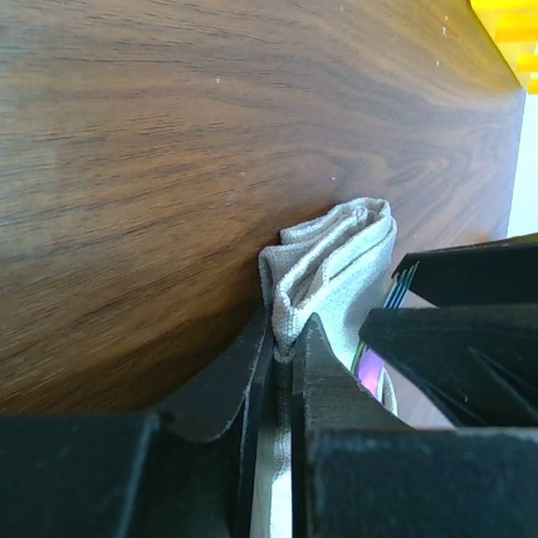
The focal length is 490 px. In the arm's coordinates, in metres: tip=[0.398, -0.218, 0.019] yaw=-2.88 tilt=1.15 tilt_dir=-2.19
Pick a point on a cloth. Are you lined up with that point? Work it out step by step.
Cloth: at (329, 262)
Where the gripper would land if lowered straight down: (262, 315)
Error right in the picture ≈ 0.001 m
Error up in the picture ≈ 0.020 m
Picture right, in the arm's axes = (cos(yaw), sin(yaw)) = (cos(-2.88), sin(-2.88)) = (-0.966, -0.259)
Picture up, in the arm's axes = (-sin(yaw), cos(yaw)) = (0.259, -0.966)
Move = error right × picture right + error up × picture up = 0.001 × (-0.966, -0.259) + 0.020 × (0.259, -0.966) = (0.004, -0.020) m
Target = tip + move = (0.398, -0.218) + (0.004, -0.020) = (0.402, -0.238) m
Length of the move = √(0.004² + (-0.020)²) = 0.02040 m
Lined up (within 0.02 m)? 0.02040 ≥ 0.02, so no
